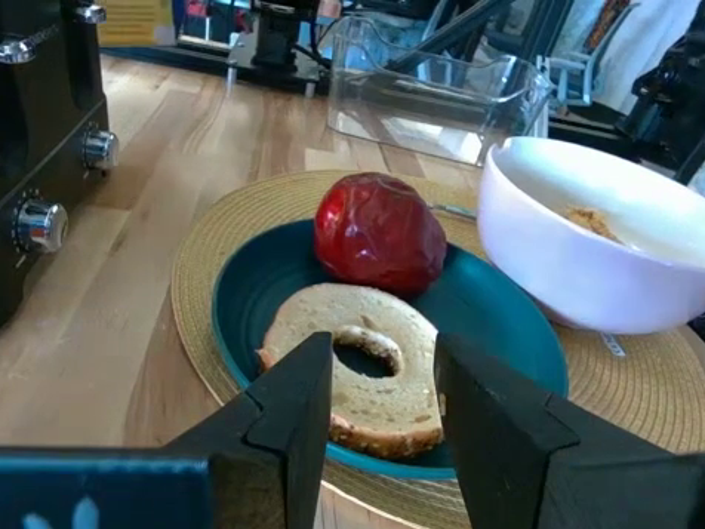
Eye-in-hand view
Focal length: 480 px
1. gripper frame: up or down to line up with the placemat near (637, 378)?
It's down in the gripper's frame.
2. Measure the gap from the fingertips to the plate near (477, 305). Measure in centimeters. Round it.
23cm, roughly.
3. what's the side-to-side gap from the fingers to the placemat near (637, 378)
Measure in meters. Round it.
Estimate: 0.18m to the right.
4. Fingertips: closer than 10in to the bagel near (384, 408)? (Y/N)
Y
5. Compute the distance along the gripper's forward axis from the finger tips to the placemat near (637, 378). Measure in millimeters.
Looks like 178mm.
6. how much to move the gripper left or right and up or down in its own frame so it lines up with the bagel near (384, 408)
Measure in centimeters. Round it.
Go 1cm to the right and 8cm down.
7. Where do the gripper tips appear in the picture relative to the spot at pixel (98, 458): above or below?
In the picture, the gripper tips are above the spot at pixel (98, 458).
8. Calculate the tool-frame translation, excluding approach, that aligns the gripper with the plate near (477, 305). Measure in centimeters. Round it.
You'd move 8cm to the right and 8cm down.
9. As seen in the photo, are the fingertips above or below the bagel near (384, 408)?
In the photo, the fingertips are above the bagel near (384, 408).
